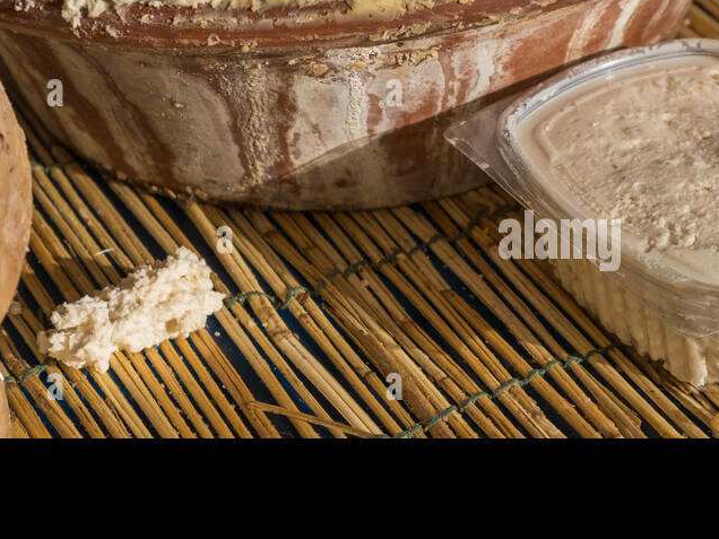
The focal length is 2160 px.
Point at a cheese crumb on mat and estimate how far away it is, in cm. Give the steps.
Position in the image: (133, 312)
Opposite edges: (39, 353), (210, 279)
Size in pixels = sqrt((210 - 39)^2 + (353 - 279)^2) = 186 px
Real size ≈ 5.5 cm
Depth = focal length * real size / size in pixels = 2160 * 5.5 / 186 = 63.9 cm
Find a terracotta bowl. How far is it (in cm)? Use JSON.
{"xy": [288, 54], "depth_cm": 59.7}
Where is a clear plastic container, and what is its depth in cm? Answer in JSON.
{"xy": [690, 300], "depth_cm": 58.0}
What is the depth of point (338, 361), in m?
0.629
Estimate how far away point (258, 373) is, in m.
0.627
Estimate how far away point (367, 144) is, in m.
0.642
